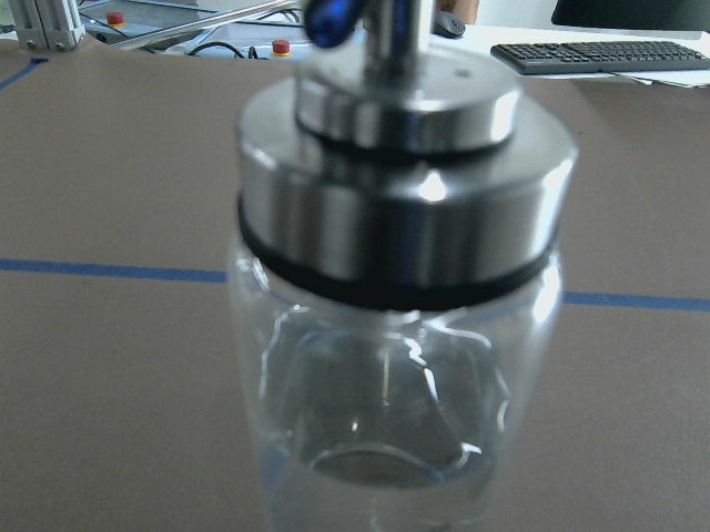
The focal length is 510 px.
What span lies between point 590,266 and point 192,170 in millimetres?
295

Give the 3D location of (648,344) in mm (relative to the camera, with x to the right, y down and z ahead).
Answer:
(157, 43, 276)

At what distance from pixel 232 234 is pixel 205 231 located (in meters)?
0.018

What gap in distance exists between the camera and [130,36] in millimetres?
903

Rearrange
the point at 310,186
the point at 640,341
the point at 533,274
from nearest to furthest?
the point at 310,186 → the point at 533,274 → the point at 640,341

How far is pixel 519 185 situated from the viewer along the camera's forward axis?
21.6cm

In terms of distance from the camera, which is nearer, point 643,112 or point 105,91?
point 105,91

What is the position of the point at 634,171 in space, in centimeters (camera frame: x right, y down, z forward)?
(23.8, -8.0, 44.0)

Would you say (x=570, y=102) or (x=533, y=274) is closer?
(x=533, y=274)

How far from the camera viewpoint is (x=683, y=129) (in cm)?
52.1

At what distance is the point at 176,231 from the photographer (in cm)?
33.4

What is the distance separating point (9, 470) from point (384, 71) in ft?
0.677

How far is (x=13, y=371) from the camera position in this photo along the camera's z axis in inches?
9.37

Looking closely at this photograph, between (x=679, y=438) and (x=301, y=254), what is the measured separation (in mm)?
202

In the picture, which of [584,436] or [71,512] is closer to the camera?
[71,512]

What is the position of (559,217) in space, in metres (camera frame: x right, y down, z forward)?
(0.137, -0.032, 0.347)

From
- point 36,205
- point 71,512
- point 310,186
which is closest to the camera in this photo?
point 310,186

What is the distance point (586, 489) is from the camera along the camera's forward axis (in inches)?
8.19

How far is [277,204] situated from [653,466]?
0.199m

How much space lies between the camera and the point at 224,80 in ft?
1.831

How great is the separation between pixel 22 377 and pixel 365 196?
0.205 m

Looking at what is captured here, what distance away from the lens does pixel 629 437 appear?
229 mm

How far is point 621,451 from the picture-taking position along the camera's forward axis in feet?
0.731
